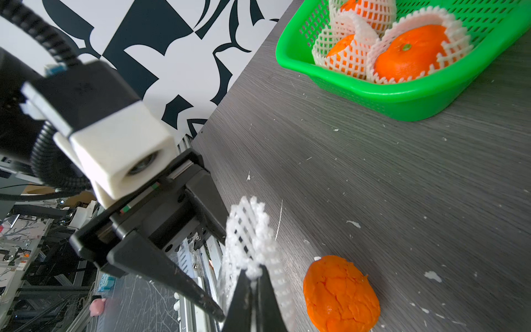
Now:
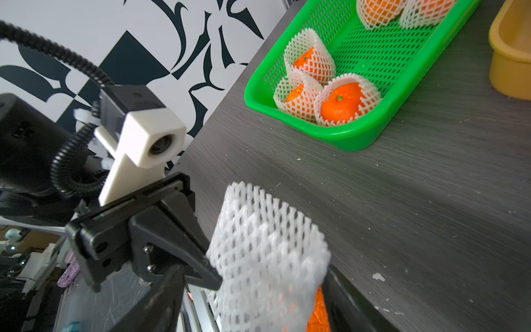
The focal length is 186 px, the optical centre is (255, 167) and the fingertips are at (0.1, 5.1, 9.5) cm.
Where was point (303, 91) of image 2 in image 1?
[354, 41]
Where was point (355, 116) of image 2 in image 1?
[429, 70]
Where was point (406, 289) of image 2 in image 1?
[472, 296]
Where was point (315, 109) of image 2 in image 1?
[368, 64]
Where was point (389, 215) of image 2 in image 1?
[457, 204]
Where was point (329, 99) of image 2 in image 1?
[389, 49]
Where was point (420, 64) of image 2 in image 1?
out of view
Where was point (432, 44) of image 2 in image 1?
out of view
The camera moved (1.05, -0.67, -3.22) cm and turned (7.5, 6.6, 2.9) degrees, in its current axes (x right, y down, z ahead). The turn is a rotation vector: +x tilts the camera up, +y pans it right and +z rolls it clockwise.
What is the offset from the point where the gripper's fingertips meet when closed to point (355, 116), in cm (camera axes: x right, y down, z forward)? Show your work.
Match in image 1: (429, 70)
Lens distortion: small
With the camera's turn undone = (429, 70) rotated by (-7.5, -6.6, -2.9) degrees = (381, 99)
Disparity in x = 381 - 355 = 26 px
Pixels from centre = 381 - 255 = 126 px
Depth = (focal length · move right - pixels from centre · move ahead) / disparity = (186 · 1.05 - 126 · (-3.22)) / 26 = (195.3 - (-405.72)) / 26 = 601.02 / 26 = 23.1 cm
Right of the camera ≈ 12.4 cm
Down from the camera ≈ -5.9 cm
Offset = (right, down, depth) - fingertips = (12.4, -5.9, 23.1) - (0.1, 5.1, 9.5) = (12.3, -11.0, 13.6) cm
Between the fingers? no
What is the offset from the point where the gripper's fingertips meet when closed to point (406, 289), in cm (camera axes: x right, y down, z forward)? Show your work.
Match in image 1: (472, 296)
Lens distortion: small
With the camera's turn undone = (472, 296) rotated by (-7.5, -6.6, -2.9) degrees = (450, 305)
Disparity in x = 450 - 406 = 44 px
Pixels from centre = 450 - 255 = 195 px
Depth = (focal length · move right - pixels from centre · move ahead) / disparity = (186 · 1.05 - 195 · (-3.22)) / 44 = (195.3 - (-627.9)) / 44 = 823.2 / 44 = 18.7 cm
Right of the camera ≈ 15.2 cm
Down from the camera ≈ 11.5 cm
Offset = (right, down, depth) - fingertips = (15.2, 11.5, 18.7) - (0.1, 5.1, 9.5) = (15.1, 6.4, 9.2) cm
Between the fingers? no
